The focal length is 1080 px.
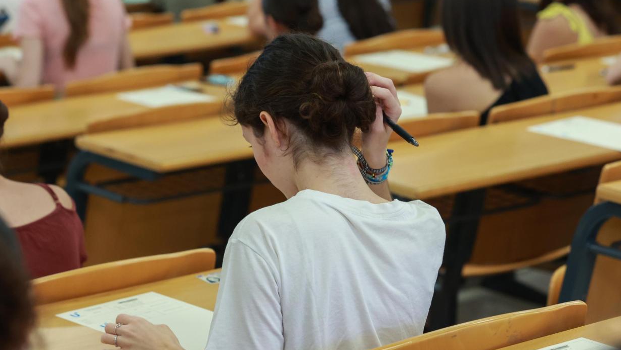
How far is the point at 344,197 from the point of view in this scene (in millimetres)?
1828

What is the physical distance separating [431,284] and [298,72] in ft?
1.48

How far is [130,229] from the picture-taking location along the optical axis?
3.59m

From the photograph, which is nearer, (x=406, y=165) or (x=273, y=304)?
(x=273, y=304)

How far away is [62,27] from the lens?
448cm

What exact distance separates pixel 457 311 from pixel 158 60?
8.62 feet

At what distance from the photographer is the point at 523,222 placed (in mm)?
3430

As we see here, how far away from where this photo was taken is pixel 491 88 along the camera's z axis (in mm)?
3713

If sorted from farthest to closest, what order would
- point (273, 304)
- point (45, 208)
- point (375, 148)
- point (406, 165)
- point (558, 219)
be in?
point (558, 219)
point (406, 165)
point (45, 208)
point (375, 148)
point (273, 304)

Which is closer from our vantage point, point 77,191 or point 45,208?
point 45,208

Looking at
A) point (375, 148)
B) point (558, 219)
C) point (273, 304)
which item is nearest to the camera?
point (273, 304)

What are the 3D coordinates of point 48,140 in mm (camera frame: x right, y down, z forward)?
(-868, -114, 3592)

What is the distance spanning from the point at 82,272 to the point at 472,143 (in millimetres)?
1451

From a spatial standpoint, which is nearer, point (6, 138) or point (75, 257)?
point (75, 257)

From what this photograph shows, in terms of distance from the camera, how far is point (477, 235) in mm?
3334

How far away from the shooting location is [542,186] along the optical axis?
3544 millimetres

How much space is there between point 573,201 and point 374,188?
1588 mm

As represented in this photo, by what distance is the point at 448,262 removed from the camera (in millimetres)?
3263

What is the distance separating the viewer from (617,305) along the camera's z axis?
9.57 feet

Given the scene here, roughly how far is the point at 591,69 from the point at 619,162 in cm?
191

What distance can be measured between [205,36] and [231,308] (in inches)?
150

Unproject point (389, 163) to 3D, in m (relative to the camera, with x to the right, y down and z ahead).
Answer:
(0.16, -0.02, 2.15)

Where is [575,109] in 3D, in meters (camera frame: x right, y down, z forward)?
(0.92, -0.23, 3.75)
